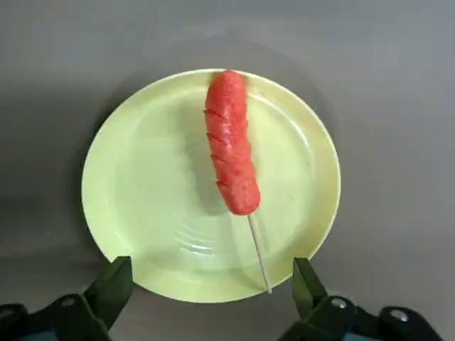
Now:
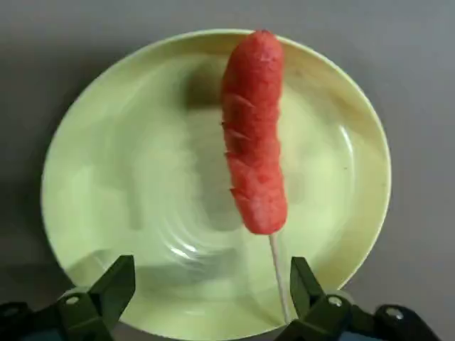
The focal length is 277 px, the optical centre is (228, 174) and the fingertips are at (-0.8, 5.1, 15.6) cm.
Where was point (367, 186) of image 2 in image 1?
[324, 176]
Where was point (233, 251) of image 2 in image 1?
[223, 231]
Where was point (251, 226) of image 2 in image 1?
[232, 208]
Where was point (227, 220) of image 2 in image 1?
[217, 206]
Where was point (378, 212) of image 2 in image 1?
[334, 195]
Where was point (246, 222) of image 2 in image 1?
[228, 205]
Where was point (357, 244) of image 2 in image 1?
[321, 221]
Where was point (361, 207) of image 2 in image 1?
[322, 192]
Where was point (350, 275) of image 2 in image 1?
[317, 247]
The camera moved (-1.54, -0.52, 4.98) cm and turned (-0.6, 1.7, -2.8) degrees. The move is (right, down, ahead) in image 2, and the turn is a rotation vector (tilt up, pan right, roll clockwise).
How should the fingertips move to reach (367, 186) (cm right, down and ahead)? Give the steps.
Match in image 1: (324, 176)
Lens distortion: small
Corrected for the turn = (324, 176) rotated by (0.6, -1.7, 2.8) degrees = (315, 178)
Disparity in x = 315 − 367 = -52 px
Pixels from centre = 315 − 228 = 87 px
Depth = (focal length × move right − pixels from centre × move ahead) ÷ disparity = (277 × (-1.54) − 87 × 4.98) ÷ (-52) = (-426.58 − 433.26) ÷ (-52) = -859.84 ÷ (-52) = 16.5 cm
Right of the camera = (x − centre x) × depth ÷ focal length = (367 − 228) × 16.5 ÷ 277 = 8.3 cm
Down from the camera = (y − centre y) × depth ÷ focal length = (186 − 174) × 16.5 ÷ 277 = 0.7 cm
From the fingertips = (right, down, depth) − fingertips = (8.3, 0.7, 16.5) − (-0.8, 5.1, 15.6) = (9.1, -4.4, 0.9) cm
Would the fingertips close on that exact spot? no
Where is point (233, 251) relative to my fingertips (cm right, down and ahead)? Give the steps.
Match in image 1: (223, 231)
Lens distortion: small
Corrected for the turn = (223, 231) rotated by (0.6, -1.7, 2.8) degrees = (212, 228)
Disparity in y = 228 − 251 = -23 px
Pixels from centre = 228 − 174 = 54 px
Depth = (focal length × move down − pixels from centre × move ahead) ÷ disparity = (277 × (-0.52) − 54 × 4.98) ÷ (-23) = (-144.04 − 268.92) ÷ (-23) = -412.96 ÷ (-23) = 18.0 cm
Right of the camera = (x − centre x) × depth ÷ focal length = (233 − 228) × 18.0 ÷ 277 = 0.3 cm
Down from the camera = (y − centre y) × depth ÷ focal length = (251 − 174) × 18.0 ÷ 277 = 5.0 cm
From the fingertips = (right, down, depth) − fingertips = (0.3, 5.0, 18.0) − (-0.8, 5.1, 15.6) = (1.1, -0.1, 2.4) cm
Would the fingertips close on that exact spot? no
